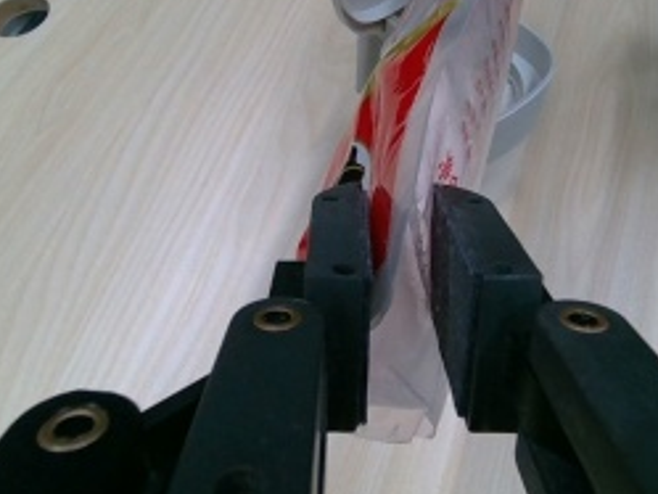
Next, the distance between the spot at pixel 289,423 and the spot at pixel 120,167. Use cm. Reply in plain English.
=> Close to 36.2 centimetres.
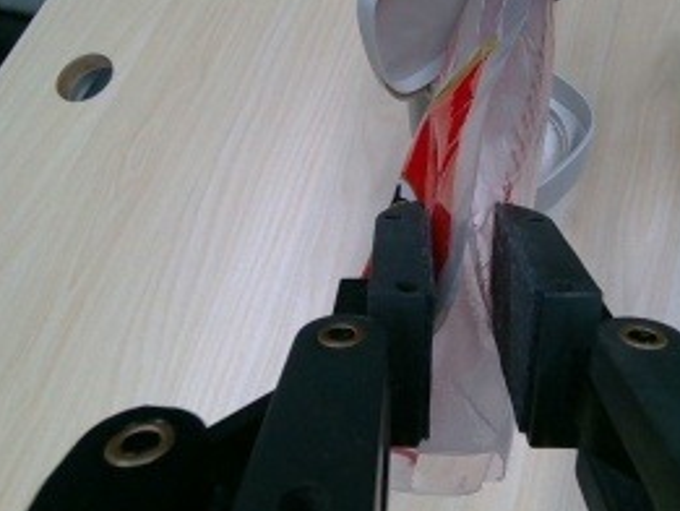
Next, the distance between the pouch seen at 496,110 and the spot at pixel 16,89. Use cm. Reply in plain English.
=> Close to 51.0 centimetres.
